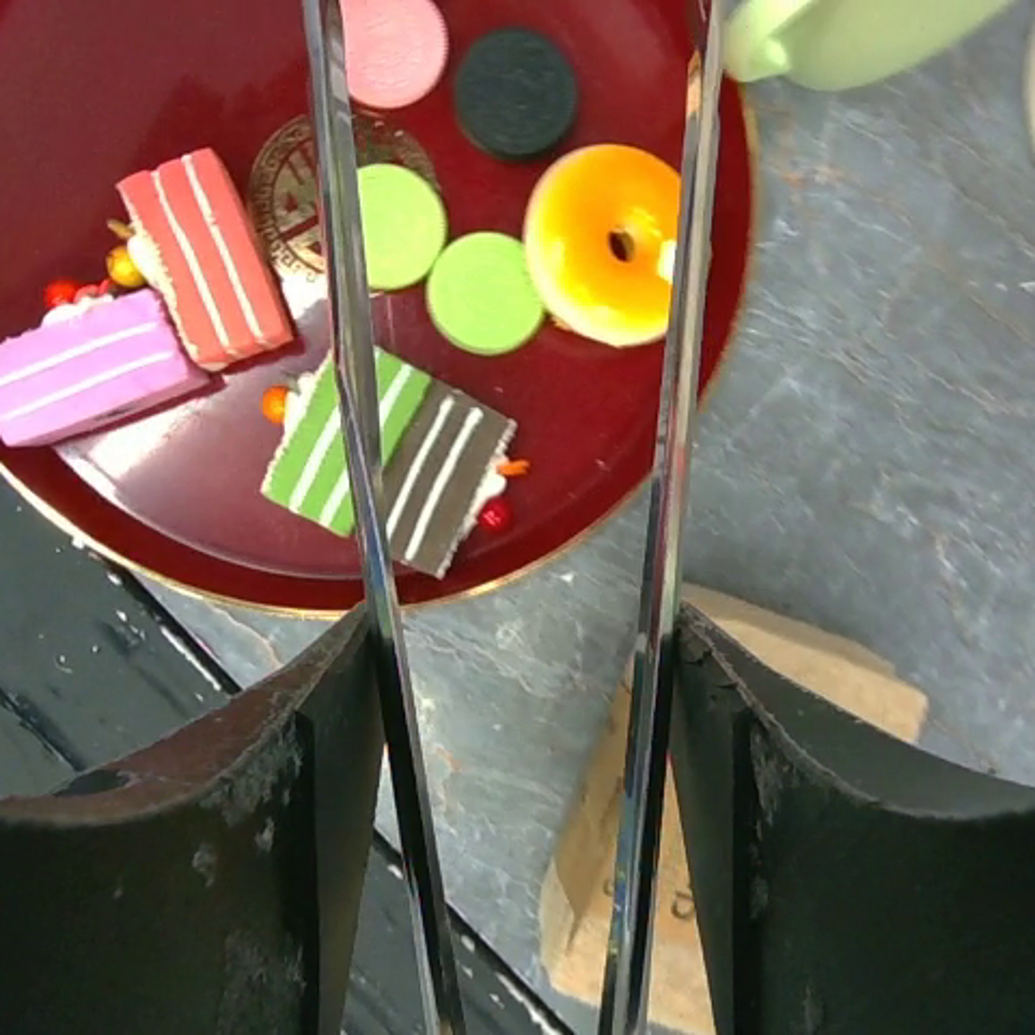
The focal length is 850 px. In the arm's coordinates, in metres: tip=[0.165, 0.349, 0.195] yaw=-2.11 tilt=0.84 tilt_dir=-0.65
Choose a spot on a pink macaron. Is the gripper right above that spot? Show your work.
Pink macaron: pixel (397, 37)
Where the gripper would land: (470, 545)
Error right in the picture ≈ -0.024 m
Error up in the picture ≈ 0.185 m
Picture right, in the arm's axes = (cos(yaw), sin(yaw)) = (cos(-2.11), sin(-2.11)) = (-0.513, -0.858)
Picture up, in the arm's axes = (-sin(yaw), cos(yaw)) = (0.858, -0.513)
Move = error right × picture right + error up × picture up = -0.024 × (-0.513, -0.858) + 0.185 × (0.858, -0.513) = (0.171, -0.074) m
Goal = tip + move = (0.165, 0.349) + (0.171, -0.074) = (0.336, 0.275) m
Distance to move = √(0.171² + (-0.074)²) = 0.186 m
Lined up (within 0.02 m)? 0.186 ≥ 0.02, so no
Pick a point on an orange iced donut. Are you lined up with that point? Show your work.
Orange iced donut: pixel (604, 205)
Where the gripper would land: (470, 545)
Error right in the picture ≈ 0.047 m
Error up in the picture ≈ 0.119 m
Picture right, in the arm's axes = (cos(yaw), sin(yaw)) = (cos(-2.11), sin(-2.11)) = (-0.513, -0.858)
Picture up, in the arm's axes = (-sin(yaw), cos(yaw)) = (0.858, -0.513)
Move = error right × picture right + error up × picture up = 0.047 × (-0.513, -0.858) + 0.119 × (0.858, -0.513) = (0.078, -0.101) m
Goal = tip + move = (0.165, 0.349) + (0.078, -0.101) = (0.243, 0.248) m
Distance to move = √(0.078² + (-0.101)²) = 0.128 m
Lined up (within 0.02 m)? 0.128 ≥ 0.02, so no
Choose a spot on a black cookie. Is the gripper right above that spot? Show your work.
Black cookie: pixel (518, 85)
Where the gripper would land: (470, 545)
Error right in the picture ≈ 0.020 m
Error up in the picture ≈ 0.168 m
Picture right, in the arm's axes = (cos(yaw), sin(yaw)) = (cos(-2.11), sin(-2.11)) = (-0.513, -0.858)
Picture up, in the arm's axes = (-sin(yaw), cos(yaw)) = (0.858, -0.513)
Move = error right × picture right + error up × picture up = 0.020 × (-0.513, -0.858) + 0.168 × (0.858, -0.513) = (0.134, -0.103) m
Goal = tip + move = (0.165, 0.349) + (0.134, -0.103) = (0.299, 0.246) m
Distance to move = √(0.134² + (-0.103)²) = 0.169 m
Lined up (within 0.02 m)? 0.169 ≥ 0.02, so no
